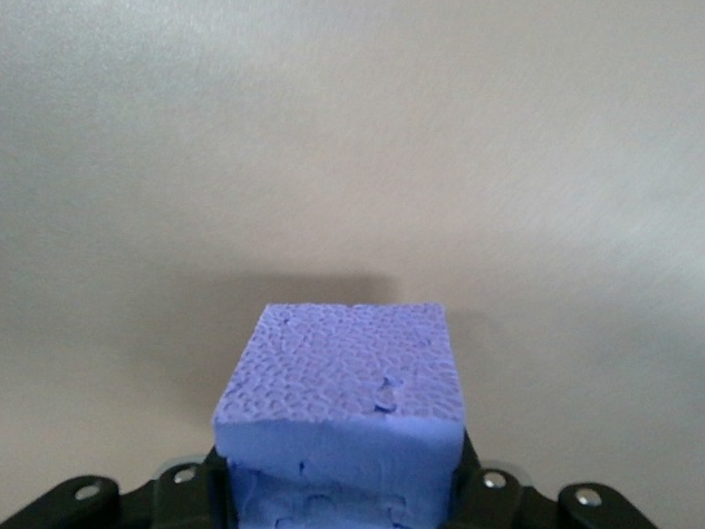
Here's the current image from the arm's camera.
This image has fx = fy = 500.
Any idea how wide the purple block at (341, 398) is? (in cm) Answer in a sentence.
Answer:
Side to side, the width of the purple block at (341, 398) is about 5.9 centimetres.
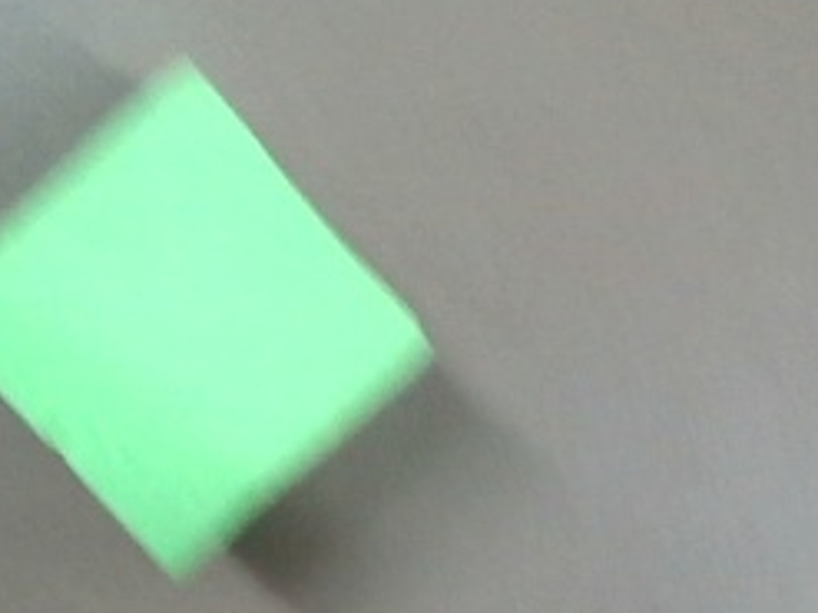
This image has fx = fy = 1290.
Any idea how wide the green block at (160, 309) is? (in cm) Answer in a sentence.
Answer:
Side to side, the width of the green block at (160, 309) is about 5.8 centimetres.
